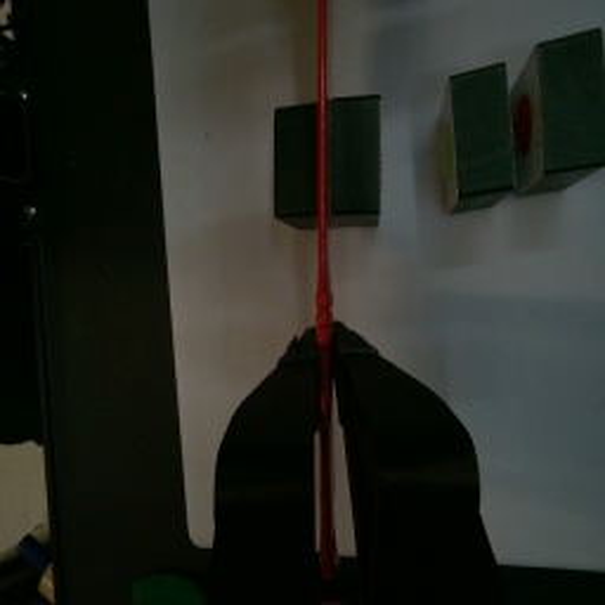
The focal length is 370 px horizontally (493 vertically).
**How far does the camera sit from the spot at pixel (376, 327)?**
about 181 mm

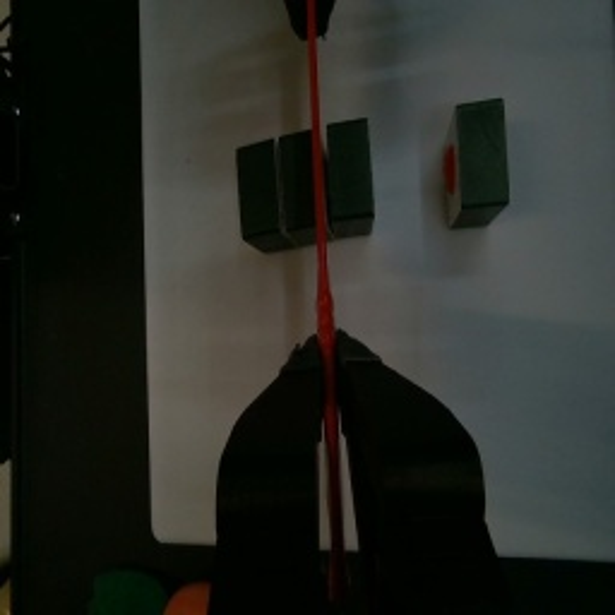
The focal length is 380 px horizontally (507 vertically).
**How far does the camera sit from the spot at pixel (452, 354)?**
about 204 mm

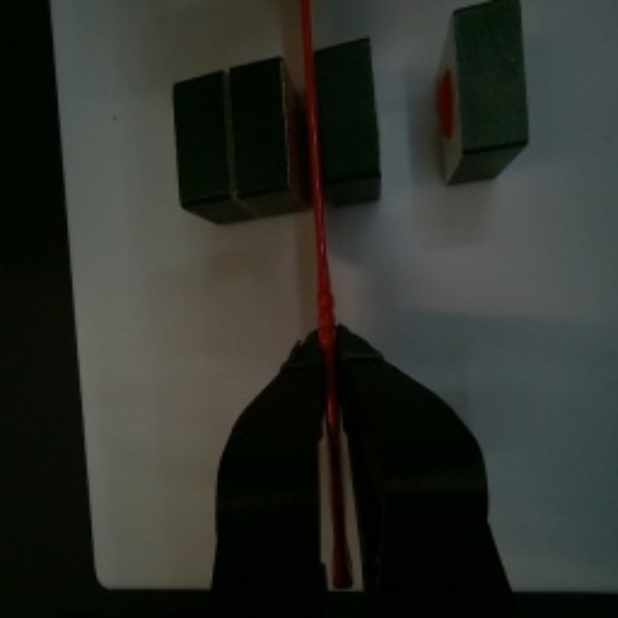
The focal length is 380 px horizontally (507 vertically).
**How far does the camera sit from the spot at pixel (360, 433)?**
about 91 mm

